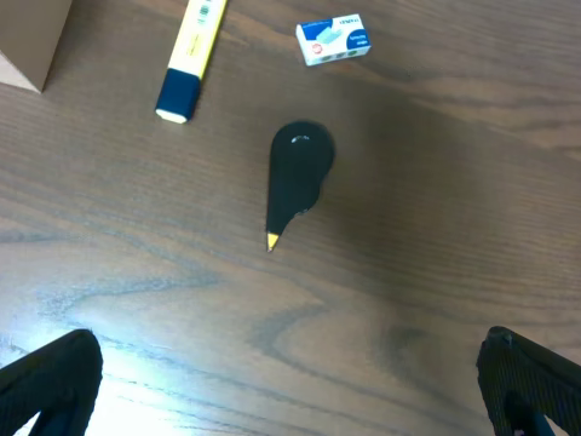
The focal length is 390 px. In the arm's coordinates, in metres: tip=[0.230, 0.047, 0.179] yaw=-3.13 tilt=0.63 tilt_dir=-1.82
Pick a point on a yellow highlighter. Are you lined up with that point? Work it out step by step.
Yellow highlighter: pixel (200, 24)
Spot straight below the gripper: (235, 311)
Offset right in the image ≈ -0.034 m
Offset up in the image ≈ 0.206 m
Image right, in the arm's axes = (cos(yaw), sin(yaw)) = (cos(-3.13), sin(-3.13)) = (-1.000, -0.012)
Image up, in the arm's axes = (-sin(yaw), cos(yaw)) = (0.012, -1.000)
Move = offset right × image right + offset up × image up = -0.034 × (-1.000, -0.012) + 0.206 × (0.012, -1.000) = (0.036, -0.206) m
New position = tip + move = (0.230, 0.047) + (0.036, -0.206) = (0.266, -0.159) m
Length of the move = √(0.036² + (-0.206)²) = 0.209 m
Lined up (within 0.02 m)? 0.209 ≥ 0.02, so no
